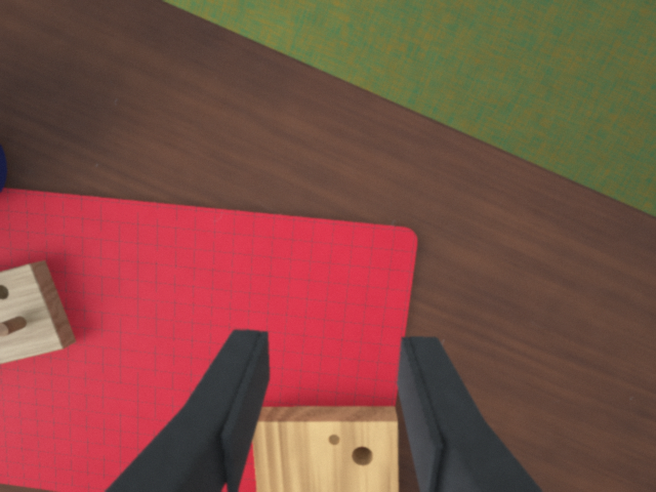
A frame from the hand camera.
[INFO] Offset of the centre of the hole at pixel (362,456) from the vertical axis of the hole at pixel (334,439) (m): 0.019
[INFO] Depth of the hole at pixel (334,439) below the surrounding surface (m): 0.003
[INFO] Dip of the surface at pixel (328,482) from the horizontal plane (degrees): 0
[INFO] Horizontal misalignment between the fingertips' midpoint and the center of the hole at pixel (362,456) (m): 0.104
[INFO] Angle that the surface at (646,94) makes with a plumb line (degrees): 90
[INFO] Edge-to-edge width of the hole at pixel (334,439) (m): 0.007
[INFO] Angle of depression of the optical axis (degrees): 80
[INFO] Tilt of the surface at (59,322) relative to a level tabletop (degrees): 89
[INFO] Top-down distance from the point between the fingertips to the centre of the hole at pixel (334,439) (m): 0.094
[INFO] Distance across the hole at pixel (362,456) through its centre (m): 0.013
